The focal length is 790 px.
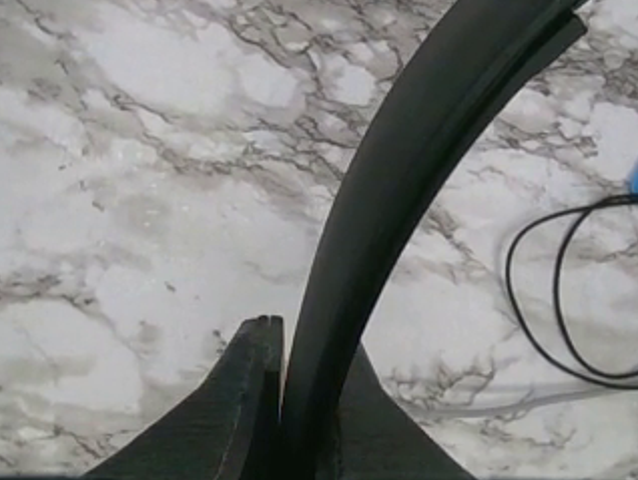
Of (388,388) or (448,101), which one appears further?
(388,388)

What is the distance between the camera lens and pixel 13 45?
395mm

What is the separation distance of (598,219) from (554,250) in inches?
1.18

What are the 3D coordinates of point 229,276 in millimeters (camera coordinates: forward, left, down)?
(405, 45, 18)

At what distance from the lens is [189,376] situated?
0.40 meters

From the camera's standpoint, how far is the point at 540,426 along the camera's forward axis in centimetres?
42.0

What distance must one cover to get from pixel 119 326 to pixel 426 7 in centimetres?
23.0

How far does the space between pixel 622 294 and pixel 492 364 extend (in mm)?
82

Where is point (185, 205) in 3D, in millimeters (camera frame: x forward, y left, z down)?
(403, 68, -17)

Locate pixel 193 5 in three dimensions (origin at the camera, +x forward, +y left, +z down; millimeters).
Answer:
(404, 64, -120)

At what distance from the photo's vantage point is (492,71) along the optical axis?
3.05 inches

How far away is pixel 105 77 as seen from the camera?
0.40 metres

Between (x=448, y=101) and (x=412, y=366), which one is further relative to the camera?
(x=412, y=366)

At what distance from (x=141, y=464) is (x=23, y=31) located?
1.197 ft

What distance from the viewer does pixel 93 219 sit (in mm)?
399

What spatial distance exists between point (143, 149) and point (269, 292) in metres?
0.10

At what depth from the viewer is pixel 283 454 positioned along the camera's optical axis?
3.84 inches

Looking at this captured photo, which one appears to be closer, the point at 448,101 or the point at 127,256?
the point at 448,101

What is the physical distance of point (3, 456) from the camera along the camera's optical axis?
1.293ft

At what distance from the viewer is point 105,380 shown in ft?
1.31
